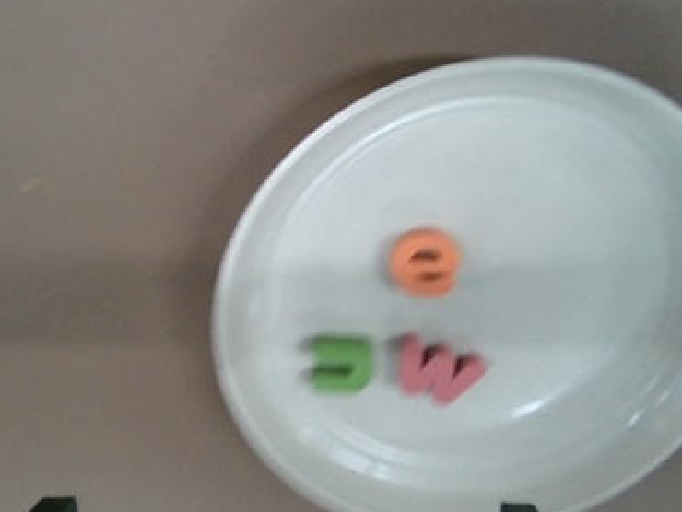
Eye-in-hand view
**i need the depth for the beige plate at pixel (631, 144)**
24.4 cm

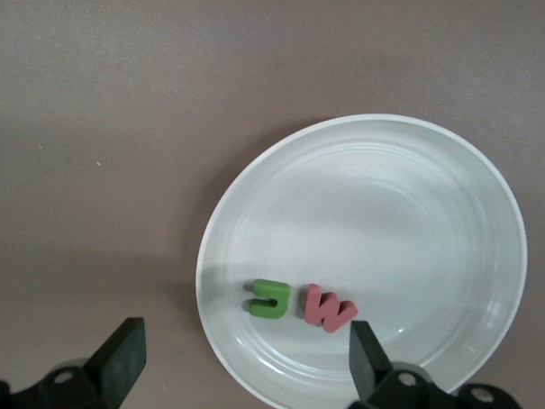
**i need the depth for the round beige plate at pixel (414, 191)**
21.5 cm

